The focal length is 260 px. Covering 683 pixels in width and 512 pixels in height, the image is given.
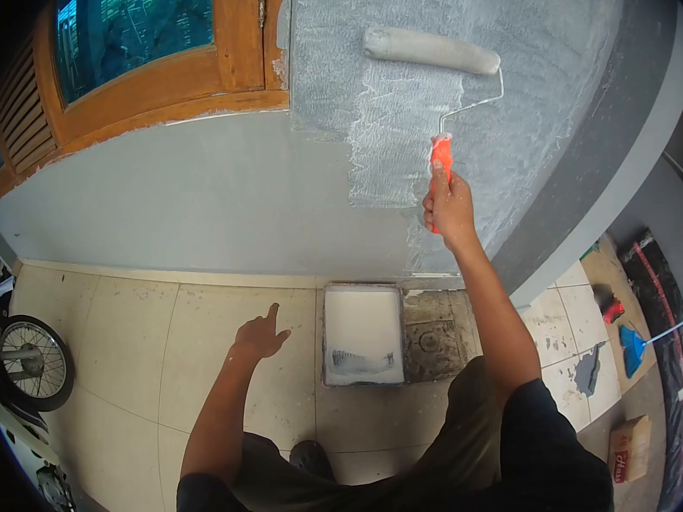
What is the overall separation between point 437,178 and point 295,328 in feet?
2.354

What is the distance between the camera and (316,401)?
750 millimetres

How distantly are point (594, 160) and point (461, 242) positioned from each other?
46.6 centimetres

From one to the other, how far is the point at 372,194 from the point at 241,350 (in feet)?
1.499

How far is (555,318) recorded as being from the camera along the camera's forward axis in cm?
97.8

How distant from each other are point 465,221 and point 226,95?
48.5cm

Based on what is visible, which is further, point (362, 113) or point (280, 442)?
point (280, 442)

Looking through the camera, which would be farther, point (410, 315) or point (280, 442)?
point (410, 315)

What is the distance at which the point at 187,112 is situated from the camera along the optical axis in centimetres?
42.5

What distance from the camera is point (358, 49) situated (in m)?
0.346

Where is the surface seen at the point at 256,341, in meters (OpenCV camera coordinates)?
(-0.157, 0.155, 0.445)

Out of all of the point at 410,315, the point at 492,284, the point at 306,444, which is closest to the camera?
the point at 492,284

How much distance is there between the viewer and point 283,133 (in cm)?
48.9

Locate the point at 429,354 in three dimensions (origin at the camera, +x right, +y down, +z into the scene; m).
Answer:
(0.309, 0.352, 0.851)

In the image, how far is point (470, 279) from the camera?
1.096ft

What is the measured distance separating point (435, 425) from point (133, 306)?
1289 millimetres

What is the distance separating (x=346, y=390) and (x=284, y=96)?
0.805 meters

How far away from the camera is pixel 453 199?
33.8 centimetres

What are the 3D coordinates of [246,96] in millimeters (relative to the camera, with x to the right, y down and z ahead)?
(-191, -305, 416)

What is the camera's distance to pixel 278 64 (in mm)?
365

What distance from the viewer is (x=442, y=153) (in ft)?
1.176

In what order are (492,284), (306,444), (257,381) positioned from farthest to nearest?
(257,381), (306,444), (492,284)

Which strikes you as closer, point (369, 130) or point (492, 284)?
point (492, 284)
